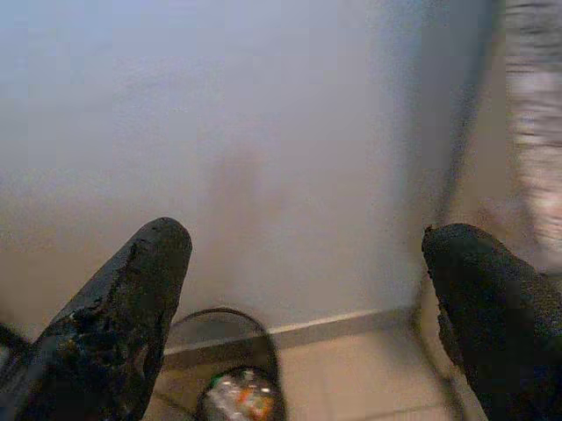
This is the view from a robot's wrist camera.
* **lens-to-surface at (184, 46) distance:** 34.6 cm
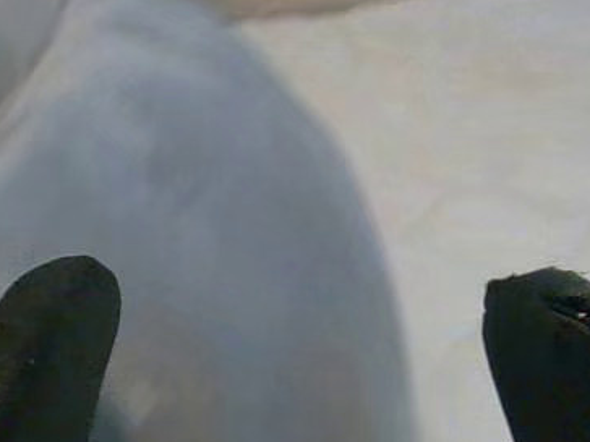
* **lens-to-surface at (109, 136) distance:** 18.2 cm
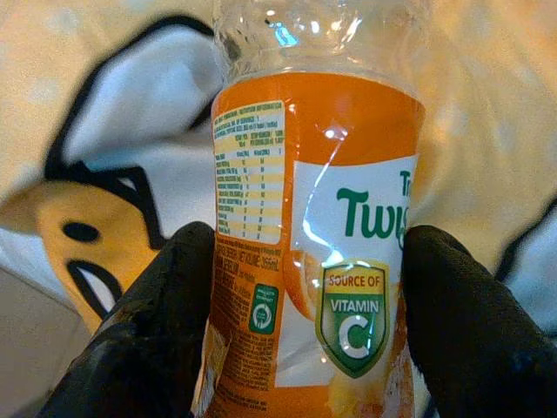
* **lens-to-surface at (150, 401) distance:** 6.1 cm
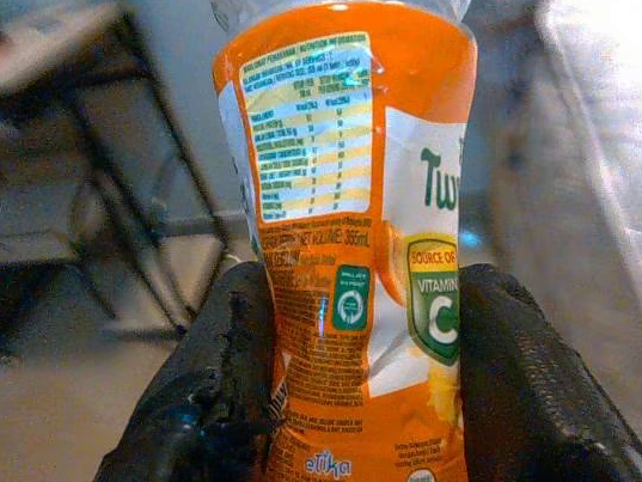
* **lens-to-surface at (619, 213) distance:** 39.7 cm
